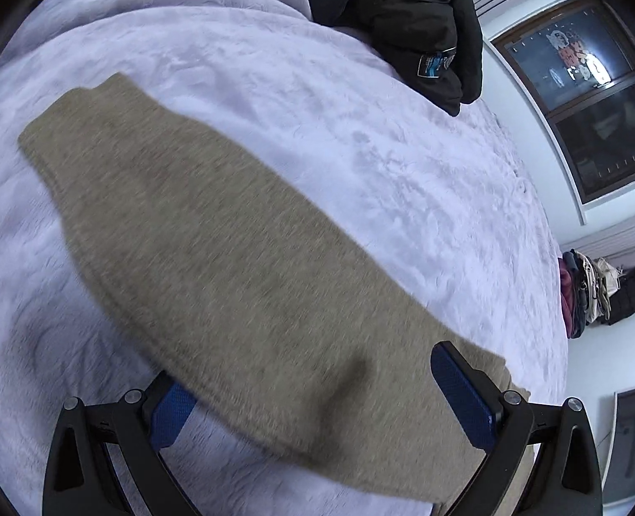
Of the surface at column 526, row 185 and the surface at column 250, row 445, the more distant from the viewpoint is the surface at column 526, row 185.
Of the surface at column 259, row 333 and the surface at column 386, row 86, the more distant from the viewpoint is the surface at column 386, row 86.
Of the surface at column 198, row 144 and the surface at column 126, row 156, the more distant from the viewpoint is the surface at column 198, row 144.
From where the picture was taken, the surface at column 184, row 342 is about 92 mm away.
